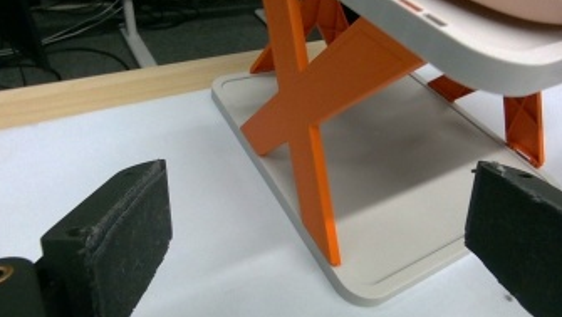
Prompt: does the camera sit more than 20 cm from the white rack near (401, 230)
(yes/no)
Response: yes

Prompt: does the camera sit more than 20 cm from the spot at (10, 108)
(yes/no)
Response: yes

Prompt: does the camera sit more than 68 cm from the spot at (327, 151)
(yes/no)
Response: no

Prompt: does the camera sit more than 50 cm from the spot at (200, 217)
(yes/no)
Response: no

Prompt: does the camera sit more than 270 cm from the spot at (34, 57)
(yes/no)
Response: no

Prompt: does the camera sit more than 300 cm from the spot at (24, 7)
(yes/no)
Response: no

